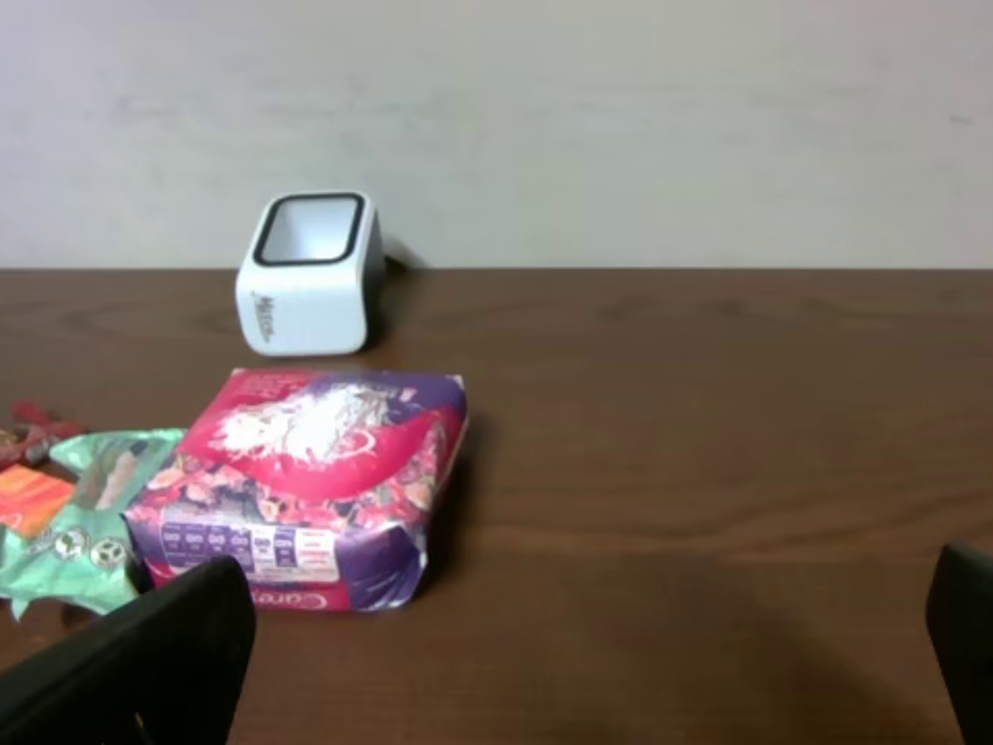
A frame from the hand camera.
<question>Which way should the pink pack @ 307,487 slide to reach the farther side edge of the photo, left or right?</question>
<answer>right</answer>
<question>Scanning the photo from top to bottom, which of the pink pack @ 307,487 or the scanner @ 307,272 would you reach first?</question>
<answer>the scanner</answer>
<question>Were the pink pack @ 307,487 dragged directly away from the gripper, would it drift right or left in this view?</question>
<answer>left</answer>
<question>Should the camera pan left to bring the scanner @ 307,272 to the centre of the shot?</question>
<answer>yes</answer>
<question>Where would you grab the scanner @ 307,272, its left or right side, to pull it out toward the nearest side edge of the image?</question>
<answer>left</answer>
